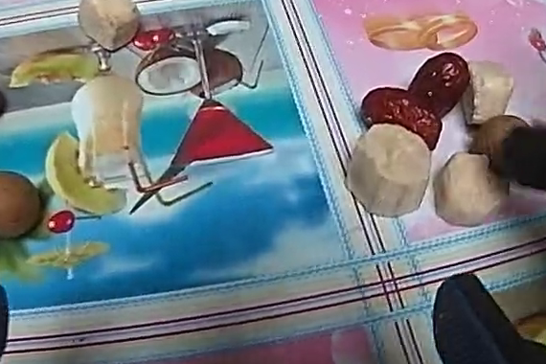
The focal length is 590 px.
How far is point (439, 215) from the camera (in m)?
0.186
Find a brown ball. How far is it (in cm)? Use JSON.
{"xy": [9, 205], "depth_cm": 17.3}
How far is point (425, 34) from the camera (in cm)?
24.2
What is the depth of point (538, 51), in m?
0.237
